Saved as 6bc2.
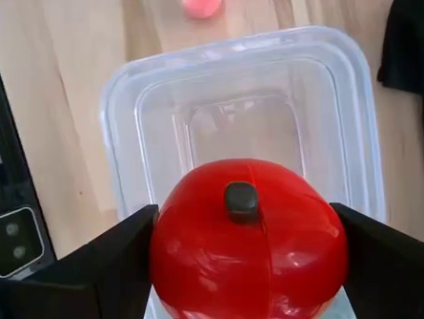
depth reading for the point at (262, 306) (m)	0.073
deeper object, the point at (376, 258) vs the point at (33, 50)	point at (33, 50)
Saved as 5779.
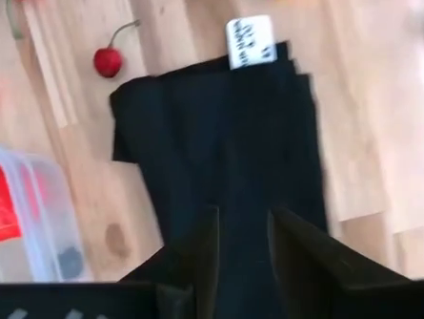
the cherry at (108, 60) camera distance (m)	0.249
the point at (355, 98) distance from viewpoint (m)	0.255
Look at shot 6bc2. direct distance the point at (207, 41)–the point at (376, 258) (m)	0.182
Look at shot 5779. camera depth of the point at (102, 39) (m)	0.262
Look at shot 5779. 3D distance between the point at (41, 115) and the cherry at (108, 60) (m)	0.080
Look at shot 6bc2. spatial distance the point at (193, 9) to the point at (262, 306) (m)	0.181
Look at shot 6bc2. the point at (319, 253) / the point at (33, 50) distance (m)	0.252
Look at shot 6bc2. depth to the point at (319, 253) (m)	0.076
